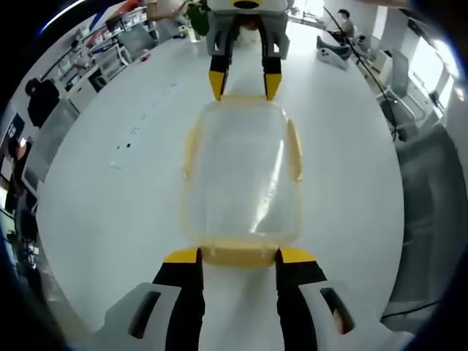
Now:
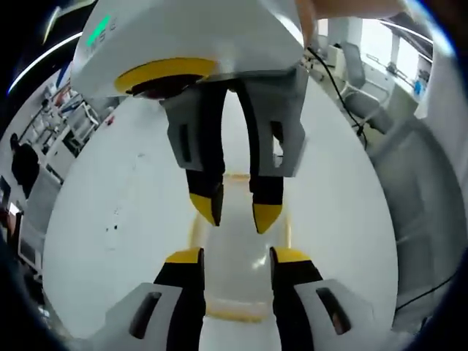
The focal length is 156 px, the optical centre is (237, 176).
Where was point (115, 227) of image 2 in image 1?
[128, 145]
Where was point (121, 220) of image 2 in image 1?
[135, 141]
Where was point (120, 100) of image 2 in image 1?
[158, 43]
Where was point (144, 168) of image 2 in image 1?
[172, 97]
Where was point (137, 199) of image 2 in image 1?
[157, 123]
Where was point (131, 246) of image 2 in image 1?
[137, 167]
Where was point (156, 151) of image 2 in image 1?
[189, 84]
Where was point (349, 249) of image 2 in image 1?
[361, 228]
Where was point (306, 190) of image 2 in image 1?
[333, 153]
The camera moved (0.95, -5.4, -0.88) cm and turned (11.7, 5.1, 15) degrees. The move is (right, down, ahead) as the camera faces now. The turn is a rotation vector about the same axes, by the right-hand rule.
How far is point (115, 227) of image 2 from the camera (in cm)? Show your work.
Match in image 1: (128, 145)
Lens distortion: too large to triangulate
Depth by eye ~ 24.8 cm
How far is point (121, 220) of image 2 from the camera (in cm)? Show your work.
Match in image 1: (135, 141)
Lens distortion: too large to triangulate
Depth by eye ~ 25.7 cm
